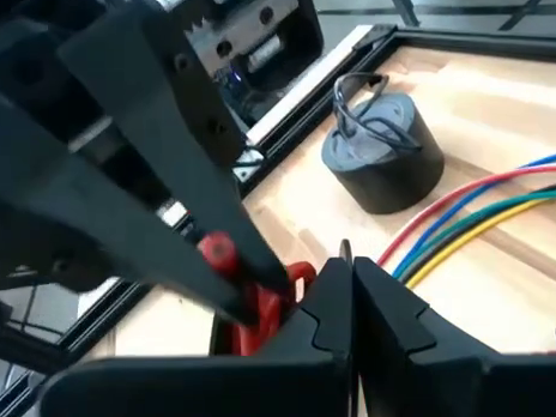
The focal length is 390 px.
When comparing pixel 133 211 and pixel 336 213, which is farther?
pixel 336 213

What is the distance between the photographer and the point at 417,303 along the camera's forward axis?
0.236 ft

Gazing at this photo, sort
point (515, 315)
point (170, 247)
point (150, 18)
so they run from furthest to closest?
point (515, 315) → point (150, 18) → point (170, 247)

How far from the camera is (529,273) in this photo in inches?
10.42

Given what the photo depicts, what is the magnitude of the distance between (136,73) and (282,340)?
0.074m

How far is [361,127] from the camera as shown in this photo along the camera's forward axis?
36.3cm

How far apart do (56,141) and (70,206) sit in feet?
0.056

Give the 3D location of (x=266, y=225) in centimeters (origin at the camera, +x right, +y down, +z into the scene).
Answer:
(-1.4, 2.3, 52.8)

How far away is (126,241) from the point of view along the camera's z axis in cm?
8.1

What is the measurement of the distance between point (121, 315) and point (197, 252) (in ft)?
2.019

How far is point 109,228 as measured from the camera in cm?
8.3

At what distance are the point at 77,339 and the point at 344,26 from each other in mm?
3052

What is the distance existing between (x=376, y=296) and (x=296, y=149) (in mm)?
540

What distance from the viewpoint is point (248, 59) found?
151 millimetres

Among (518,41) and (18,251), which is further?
(518,41)

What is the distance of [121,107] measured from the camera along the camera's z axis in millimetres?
96

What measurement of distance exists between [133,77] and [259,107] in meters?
2.638

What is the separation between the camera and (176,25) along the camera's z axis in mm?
106

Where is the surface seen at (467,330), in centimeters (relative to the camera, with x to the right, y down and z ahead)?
(13.9, 8.9, 27.1)

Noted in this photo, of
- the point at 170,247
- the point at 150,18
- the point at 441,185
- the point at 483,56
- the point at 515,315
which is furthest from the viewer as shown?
the point at 483,56

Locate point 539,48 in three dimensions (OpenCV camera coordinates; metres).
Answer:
(0.275, -0.168, 0.377)

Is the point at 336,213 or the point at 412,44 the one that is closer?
the point at 336,213

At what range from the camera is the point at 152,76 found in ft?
0.321
